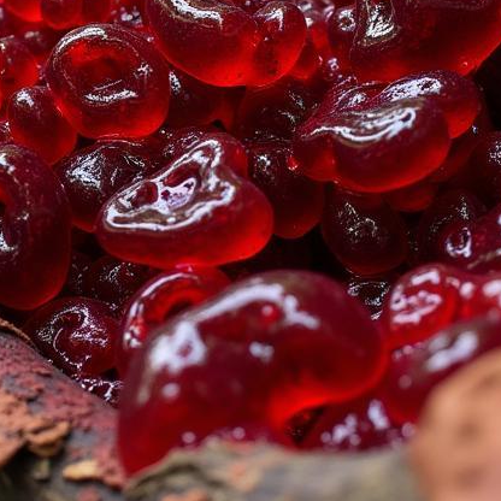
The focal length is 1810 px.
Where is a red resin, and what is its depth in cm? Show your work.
Position in the image: (247, 365)
Edge pixels: (118, 419), (365, 313)
Apparent size = √((365 − 118)² + (419 − 313)²) = 269 px
Actual size ≈ 3.4 cm
Depth = focal length × actual size / apparent size = 1810 × 3.4 / 269 = 22.9 cm
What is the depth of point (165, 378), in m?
0.225
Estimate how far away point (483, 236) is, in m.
0.258
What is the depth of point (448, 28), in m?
0.280
